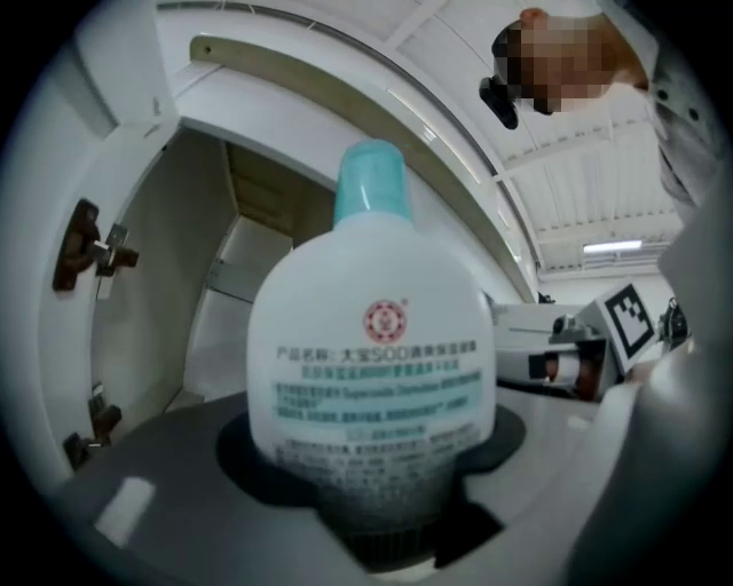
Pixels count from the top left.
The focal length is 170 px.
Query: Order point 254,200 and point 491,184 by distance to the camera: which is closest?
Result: point 254,200
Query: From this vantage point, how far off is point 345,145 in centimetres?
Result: It's roughly 14.4 centimetres from the lens.
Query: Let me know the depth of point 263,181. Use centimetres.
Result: Maybe 27.8 centimetres.
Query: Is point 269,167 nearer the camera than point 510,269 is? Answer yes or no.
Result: yes
